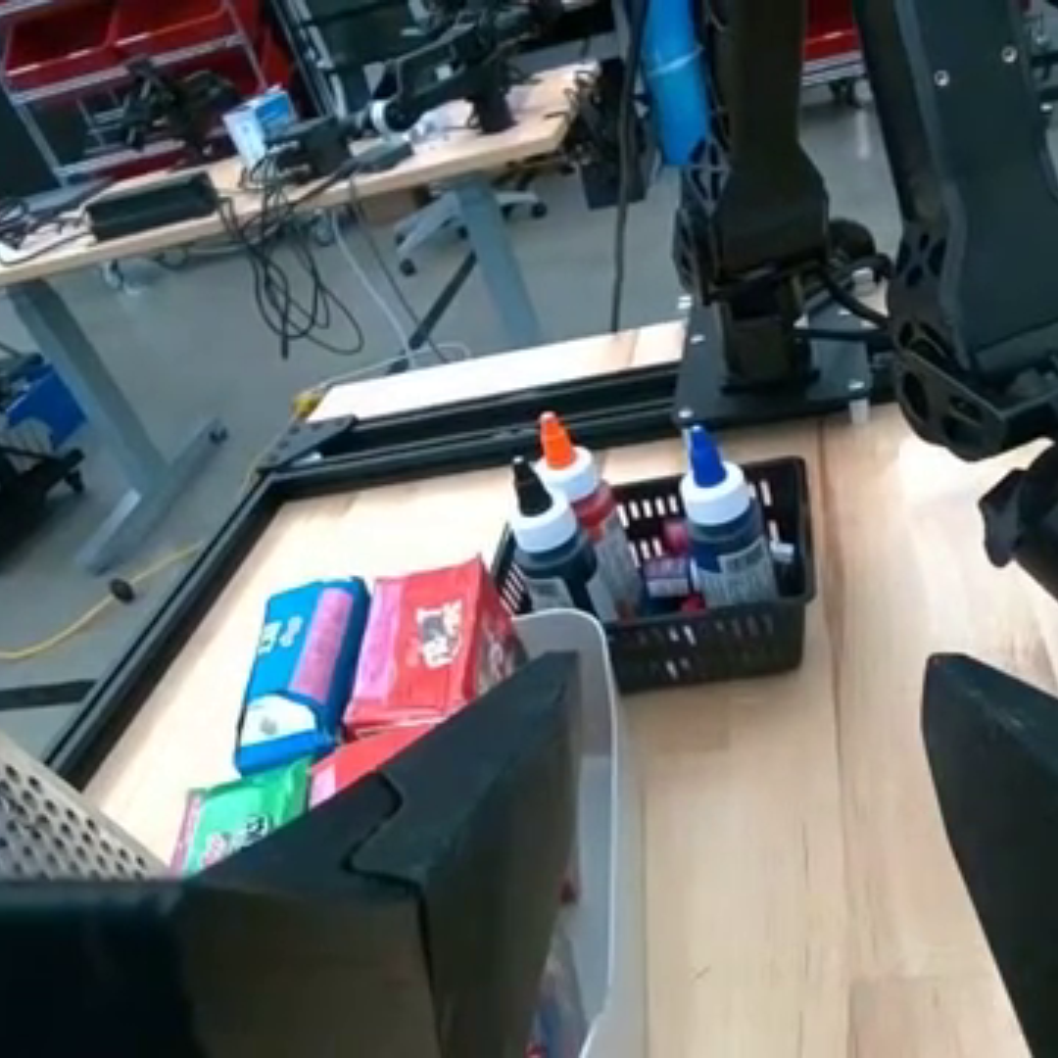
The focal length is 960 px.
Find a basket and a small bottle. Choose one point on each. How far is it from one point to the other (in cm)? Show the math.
Basket: pixel (739, 642), depth ≈ 42.0 cm
Small bottle: pixel (733, 559), depth ≈ 40.5 cm
Difference in the image plane ≈ 3.7 cm
Depth difference = 42.0 - 40.5 = 1.5 cm
Distance = √(difference in the image plane² + depth difference²) = √(3.7² + 1.5²) = 4.0 cm
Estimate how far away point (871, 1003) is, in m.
0.309
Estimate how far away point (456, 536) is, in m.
0.597
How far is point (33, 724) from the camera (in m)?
1.984
